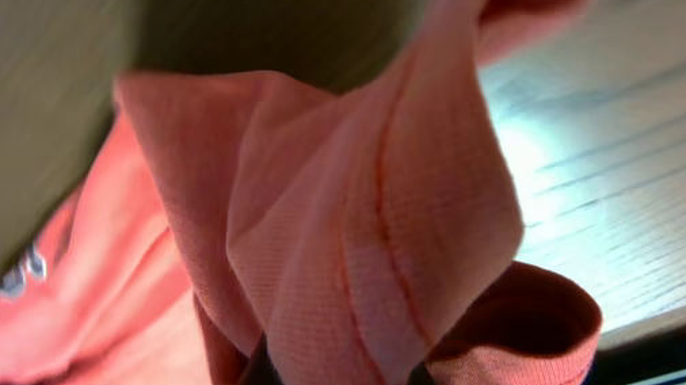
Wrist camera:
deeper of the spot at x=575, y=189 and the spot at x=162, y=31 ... the spot at x=575, y=189
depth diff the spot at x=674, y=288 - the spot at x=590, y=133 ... 5.3 centimetres
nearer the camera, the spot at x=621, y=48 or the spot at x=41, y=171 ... the spot at x=621, y=48
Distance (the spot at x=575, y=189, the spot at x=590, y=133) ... 3.1 centimetres
